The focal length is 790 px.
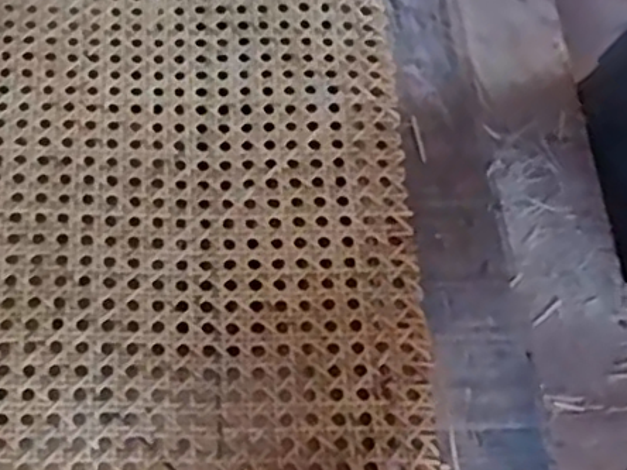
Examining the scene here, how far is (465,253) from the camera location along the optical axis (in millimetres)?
539

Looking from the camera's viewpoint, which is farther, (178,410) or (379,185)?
(379,185)

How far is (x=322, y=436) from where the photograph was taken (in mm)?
426

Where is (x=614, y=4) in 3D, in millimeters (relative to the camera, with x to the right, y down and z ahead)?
(594, -458, 1757)

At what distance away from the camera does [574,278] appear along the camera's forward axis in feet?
2.04

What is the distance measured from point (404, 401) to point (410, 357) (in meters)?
0.03

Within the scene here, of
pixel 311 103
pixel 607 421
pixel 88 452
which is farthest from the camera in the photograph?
pixel 607 421

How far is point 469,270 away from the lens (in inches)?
21.02

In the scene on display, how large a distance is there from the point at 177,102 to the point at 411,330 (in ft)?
0.67

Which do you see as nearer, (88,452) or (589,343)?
(88,452)

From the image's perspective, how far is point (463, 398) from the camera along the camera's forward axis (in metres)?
0.49

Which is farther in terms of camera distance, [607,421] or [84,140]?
[607,421]

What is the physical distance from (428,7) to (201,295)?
31.0 centimetres

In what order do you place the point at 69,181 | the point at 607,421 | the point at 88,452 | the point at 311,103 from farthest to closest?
the point at 607,421 → the point at 311,103 → the point at 69,181 → the point at 88,452

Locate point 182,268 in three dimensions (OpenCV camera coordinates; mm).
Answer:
(-77, 20, 457)

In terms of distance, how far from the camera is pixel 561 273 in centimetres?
62.4

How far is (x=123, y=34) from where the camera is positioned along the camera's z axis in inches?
20.56

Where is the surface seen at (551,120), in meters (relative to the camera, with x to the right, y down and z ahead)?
(0.185, -0.089, 0.678)

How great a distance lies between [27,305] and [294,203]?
0.17m

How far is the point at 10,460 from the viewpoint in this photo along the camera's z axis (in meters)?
0.39

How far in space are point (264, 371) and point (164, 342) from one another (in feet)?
0.19

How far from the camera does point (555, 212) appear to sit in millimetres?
647

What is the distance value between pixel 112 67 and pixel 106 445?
0.805ft
